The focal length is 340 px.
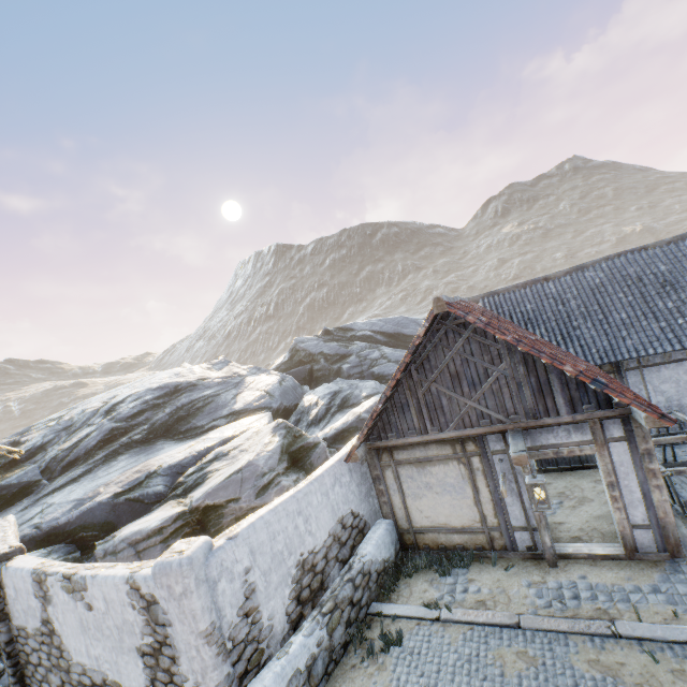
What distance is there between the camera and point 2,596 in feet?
24.6

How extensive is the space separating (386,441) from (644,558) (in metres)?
5.40

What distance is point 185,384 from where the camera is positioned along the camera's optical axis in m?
20.9

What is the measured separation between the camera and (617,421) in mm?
6672

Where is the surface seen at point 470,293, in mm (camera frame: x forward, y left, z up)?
(67875, -25135, 9863)

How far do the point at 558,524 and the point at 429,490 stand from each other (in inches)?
129

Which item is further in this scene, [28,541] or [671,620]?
[28,541]

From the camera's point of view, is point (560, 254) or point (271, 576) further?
point (560, 254)

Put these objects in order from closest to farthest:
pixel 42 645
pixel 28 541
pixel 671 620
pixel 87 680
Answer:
pixel 671 620, pixel 87 680, pixel 42 645, pixel 28 541

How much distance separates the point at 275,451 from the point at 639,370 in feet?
38.7

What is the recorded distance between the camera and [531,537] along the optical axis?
7.51m

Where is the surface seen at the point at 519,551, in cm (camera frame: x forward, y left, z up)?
(768, -392, -464)

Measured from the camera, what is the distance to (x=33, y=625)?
7070 millimetres

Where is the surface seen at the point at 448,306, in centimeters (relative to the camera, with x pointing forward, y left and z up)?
(680, -207, 73)

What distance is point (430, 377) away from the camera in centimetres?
777

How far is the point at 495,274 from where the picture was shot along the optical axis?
7231cm

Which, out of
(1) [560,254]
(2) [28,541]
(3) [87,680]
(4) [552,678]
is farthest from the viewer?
(1) [560,254]

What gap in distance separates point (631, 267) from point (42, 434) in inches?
1094

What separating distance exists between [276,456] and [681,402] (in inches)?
495

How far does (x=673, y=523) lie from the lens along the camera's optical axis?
6504 millimetres

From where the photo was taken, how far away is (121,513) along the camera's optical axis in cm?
1201

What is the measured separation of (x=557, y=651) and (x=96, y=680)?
810cm
